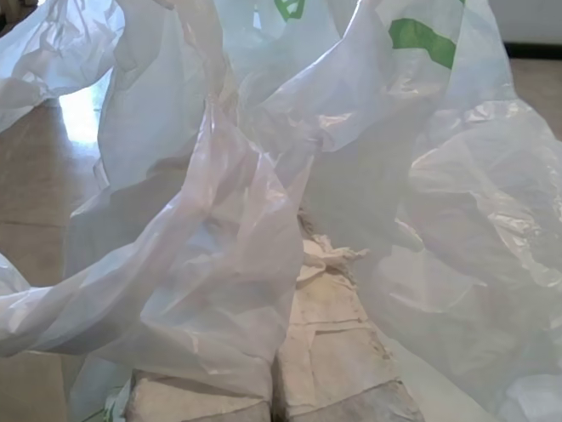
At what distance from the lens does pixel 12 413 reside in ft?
2.499

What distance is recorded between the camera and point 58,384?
783 millimetres

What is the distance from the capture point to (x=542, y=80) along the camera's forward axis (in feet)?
5.149

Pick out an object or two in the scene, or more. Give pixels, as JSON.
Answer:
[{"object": "trash bag", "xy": [330, 175]}]

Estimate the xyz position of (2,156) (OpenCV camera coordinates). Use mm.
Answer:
(-631, -123, 1171)

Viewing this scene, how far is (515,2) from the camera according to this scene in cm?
155.8

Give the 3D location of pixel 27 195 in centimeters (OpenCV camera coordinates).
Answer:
(-53.2, -3.3, 109.1)

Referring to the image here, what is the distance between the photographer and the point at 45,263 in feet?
3.175

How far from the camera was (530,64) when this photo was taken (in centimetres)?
162.8

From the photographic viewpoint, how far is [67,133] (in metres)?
1.253

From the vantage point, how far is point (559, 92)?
60.27 inches
